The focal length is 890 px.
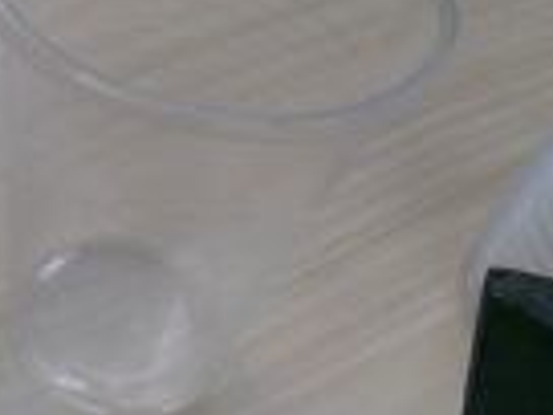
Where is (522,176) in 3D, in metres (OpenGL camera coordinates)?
(0.053, 0.006, -0.218)

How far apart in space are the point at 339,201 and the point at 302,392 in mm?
62

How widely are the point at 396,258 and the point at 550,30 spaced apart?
0.430 ft

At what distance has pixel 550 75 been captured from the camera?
1.023ft

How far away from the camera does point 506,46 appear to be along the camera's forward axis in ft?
1.04

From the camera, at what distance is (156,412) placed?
18.6 cm

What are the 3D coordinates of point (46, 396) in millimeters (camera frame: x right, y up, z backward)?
(-48, -40, -181)

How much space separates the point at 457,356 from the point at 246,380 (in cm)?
5.3

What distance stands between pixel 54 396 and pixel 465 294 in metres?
0.10

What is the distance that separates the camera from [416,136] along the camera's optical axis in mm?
273

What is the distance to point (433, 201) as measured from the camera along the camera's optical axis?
0.26m

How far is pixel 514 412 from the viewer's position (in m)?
0.10

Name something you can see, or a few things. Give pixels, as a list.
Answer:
- single cup (197, 124)

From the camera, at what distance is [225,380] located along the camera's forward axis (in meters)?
0.20

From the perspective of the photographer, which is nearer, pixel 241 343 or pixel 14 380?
pixel 14 380

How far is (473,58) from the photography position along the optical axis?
307 millimetres
